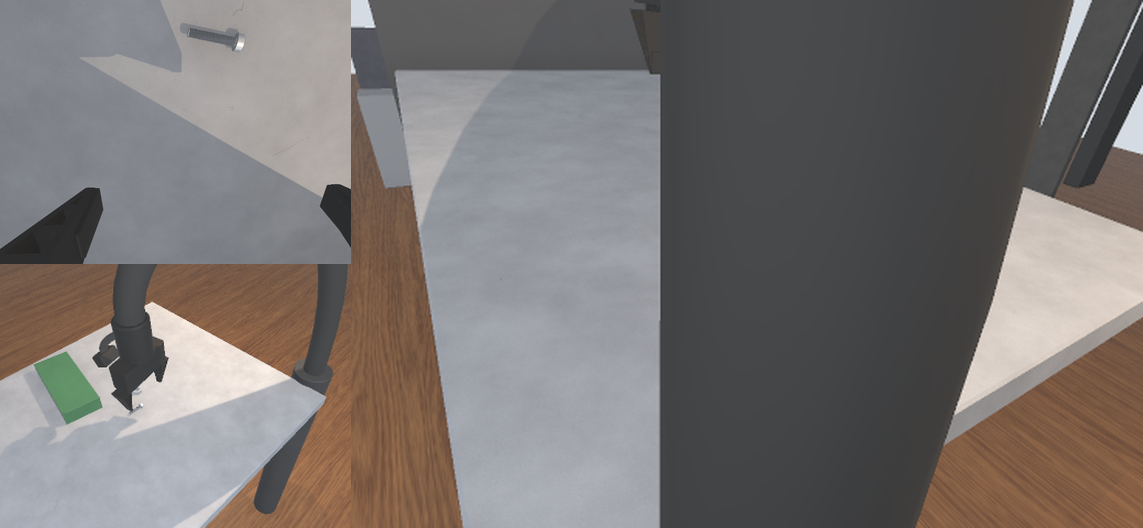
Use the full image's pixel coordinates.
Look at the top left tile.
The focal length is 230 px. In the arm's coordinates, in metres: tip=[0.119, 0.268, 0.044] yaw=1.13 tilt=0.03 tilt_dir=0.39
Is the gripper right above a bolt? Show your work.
Bolt: pixel (219, 38)
Where the gripper would land: (189, 109)
Offset right in the picture ≈ 0.018 m
Offset up in the picture ≈ 0.051 m
Picture right, in the arm's axes = (cos(yaw), sin(yaw)) = (cos(1.13), sin(1.13)) = (0.427, 0.904)
Picture up, in the arm's axes = (-sin(yaw), cos(yaw)) = (-0.904, 0.427)
Move = offset right × picture right + offset up × picture up = 0.018 × (0.427, 0.904) + 0.051 × (-0.904, 0.427) = (-0.038, 0.038) m
Target = tip + move = (0.119, 0.268) + (-0.038, 0.038) = (0.081, 0.306) m
Distance to move = √((-0.038)² + 0.038²) = 0.054 m
Lined up (within 0.02 m)? 0.054 ≥ 0.02, so no
